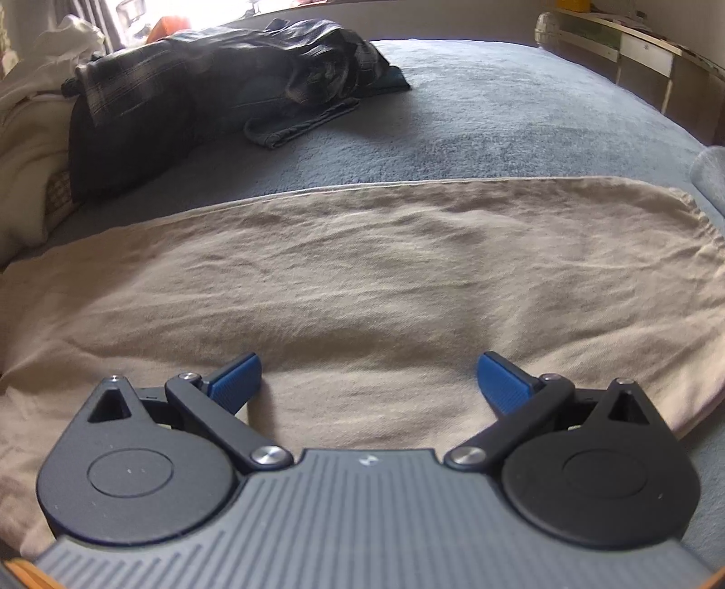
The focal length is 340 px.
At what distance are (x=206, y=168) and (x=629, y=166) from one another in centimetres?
43.1

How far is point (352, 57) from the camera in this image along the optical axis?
0.921 feet

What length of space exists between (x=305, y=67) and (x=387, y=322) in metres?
0.303

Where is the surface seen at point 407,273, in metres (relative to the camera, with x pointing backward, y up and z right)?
(-0.171, 0.011, 0.020)

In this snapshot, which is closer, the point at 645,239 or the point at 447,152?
the point at 645,239

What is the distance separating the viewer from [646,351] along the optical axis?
0.405 feet

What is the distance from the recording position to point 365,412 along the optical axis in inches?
4.93

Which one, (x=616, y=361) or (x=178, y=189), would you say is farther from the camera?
(x=178, y=189)

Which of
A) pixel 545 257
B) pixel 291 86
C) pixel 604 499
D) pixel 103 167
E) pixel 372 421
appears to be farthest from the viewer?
pixel 291 86

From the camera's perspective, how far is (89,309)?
0.513 feet

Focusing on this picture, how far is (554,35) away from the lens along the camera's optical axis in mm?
989

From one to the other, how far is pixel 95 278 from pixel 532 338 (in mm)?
264

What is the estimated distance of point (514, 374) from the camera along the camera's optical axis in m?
0.097

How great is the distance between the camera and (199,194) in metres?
0.256

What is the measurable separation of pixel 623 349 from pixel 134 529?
18.4cm

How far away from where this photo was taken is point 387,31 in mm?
1149

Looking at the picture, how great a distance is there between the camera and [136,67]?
0.208m

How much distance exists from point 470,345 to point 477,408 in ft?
0.099

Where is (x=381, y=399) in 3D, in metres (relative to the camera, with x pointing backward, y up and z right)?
(-0.128, -0.041, 0.005)

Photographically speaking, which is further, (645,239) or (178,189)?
(178,189)

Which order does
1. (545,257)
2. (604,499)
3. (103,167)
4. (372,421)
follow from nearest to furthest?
(604,499)
(372,421)
(545,257)
(103,167)

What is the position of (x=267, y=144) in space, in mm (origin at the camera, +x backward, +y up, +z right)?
(-299, 148, -100)

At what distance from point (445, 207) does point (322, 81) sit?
0.697 feet
